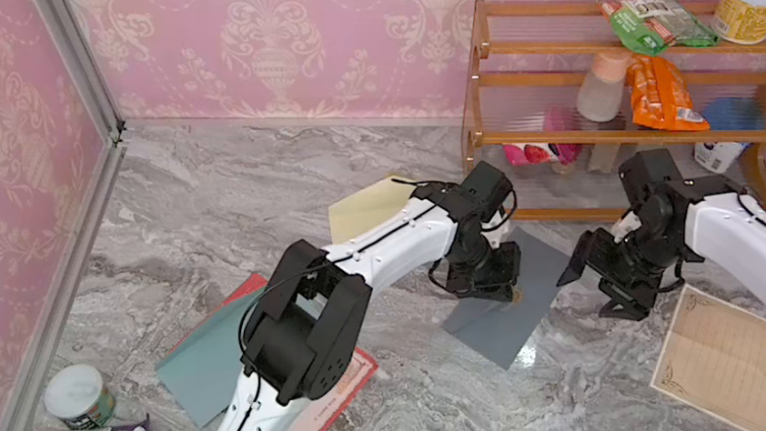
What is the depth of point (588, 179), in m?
1.151
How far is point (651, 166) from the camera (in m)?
0.780
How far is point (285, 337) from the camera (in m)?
0.633
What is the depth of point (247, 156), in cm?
117.9
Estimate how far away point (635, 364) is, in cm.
93.8
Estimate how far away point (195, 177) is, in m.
1.152
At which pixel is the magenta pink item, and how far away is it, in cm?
(515, 153), 110.4 cm
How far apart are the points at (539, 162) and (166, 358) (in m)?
0.637
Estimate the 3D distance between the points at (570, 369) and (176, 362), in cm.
54.9
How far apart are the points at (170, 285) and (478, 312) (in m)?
0.461
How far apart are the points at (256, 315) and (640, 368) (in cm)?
56.5
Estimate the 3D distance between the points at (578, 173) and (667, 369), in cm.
35.9
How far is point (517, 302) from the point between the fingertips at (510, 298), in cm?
1.2
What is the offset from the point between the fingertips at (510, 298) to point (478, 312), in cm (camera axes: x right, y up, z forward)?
-5.0, -1.8, -1.1
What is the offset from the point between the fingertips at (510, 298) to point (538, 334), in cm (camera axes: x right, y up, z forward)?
3.4, -4.6, -2.9
